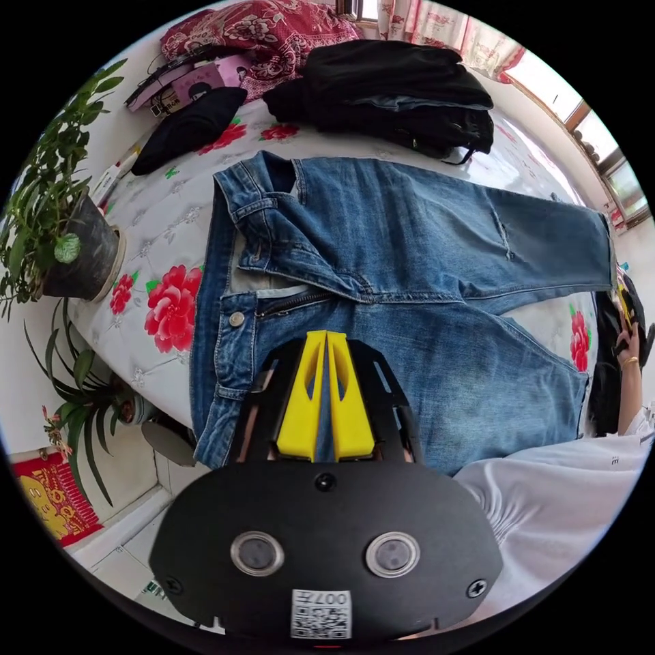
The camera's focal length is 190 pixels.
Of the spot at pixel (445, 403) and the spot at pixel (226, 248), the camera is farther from the spot at pixel (226, 248).
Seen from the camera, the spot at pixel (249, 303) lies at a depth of 0.22m.
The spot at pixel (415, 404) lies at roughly 0.20m from the camera.
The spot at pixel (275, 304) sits 0.22m from the camera.
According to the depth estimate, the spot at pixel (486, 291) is 0.22m from the camera.
